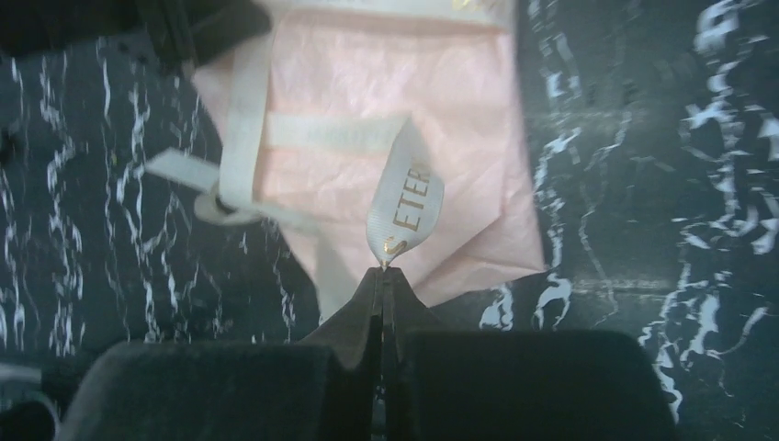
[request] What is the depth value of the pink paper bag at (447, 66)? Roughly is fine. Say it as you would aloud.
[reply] twenty-six centimetres
